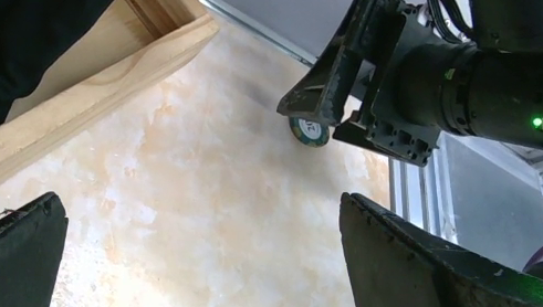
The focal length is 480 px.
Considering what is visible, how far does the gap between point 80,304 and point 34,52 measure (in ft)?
0.47

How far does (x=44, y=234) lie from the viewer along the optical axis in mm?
122

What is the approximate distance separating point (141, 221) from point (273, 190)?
0.407ft

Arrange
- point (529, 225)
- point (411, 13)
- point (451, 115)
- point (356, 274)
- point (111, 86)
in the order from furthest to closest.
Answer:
1. point (529, 225)
2. point (411, 13)
3. point (451, 115)
4. point (111, 86)
5. point (356, 274)

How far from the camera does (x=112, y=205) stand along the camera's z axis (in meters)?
0.30

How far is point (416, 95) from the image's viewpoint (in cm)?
32.3

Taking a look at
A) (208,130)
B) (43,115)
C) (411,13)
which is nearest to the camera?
(43,115)

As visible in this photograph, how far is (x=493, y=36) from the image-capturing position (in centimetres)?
25.7

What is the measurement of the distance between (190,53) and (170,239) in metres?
0.13

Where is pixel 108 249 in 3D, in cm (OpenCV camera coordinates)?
(-10.1, 6.0, 28.7)

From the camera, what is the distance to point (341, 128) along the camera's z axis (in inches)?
17.43

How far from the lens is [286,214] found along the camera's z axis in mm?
394

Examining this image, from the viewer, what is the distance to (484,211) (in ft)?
1.92

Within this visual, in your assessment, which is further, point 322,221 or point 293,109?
point 322,221

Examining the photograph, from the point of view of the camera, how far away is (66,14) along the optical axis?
0.743ft

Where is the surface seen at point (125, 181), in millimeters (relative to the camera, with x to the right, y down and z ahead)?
(-98, 19, 310)

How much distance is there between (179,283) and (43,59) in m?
0.17

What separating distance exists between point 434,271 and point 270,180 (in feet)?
1.00

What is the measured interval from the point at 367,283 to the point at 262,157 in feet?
0.90

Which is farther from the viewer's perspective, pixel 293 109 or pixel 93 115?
pixel 293 109

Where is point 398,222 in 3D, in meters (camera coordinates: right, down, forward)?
(0.030, 0.016, 0.120)

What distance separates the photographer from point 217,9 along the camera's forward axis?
454mm
